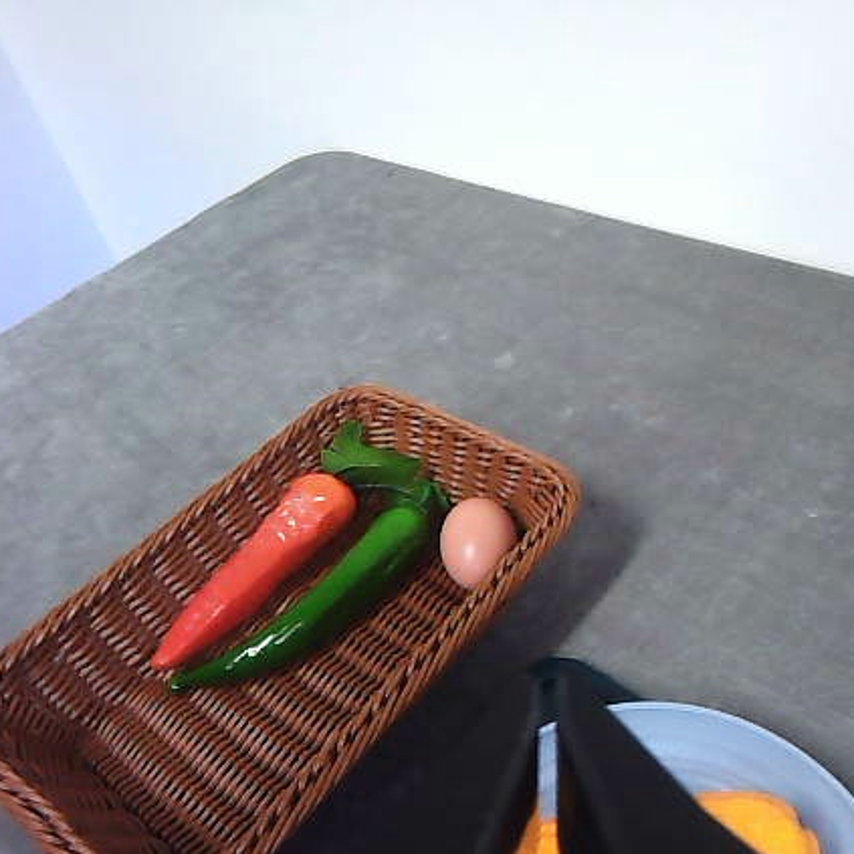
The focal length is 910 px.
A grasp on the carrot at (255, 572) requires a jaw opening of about 3.1 cm.
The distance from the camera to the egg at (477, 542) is 48.2 cm.
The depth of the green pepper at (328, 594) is 48.0 cm.
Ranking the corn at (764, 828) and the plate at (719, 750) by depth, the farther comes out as the plate.
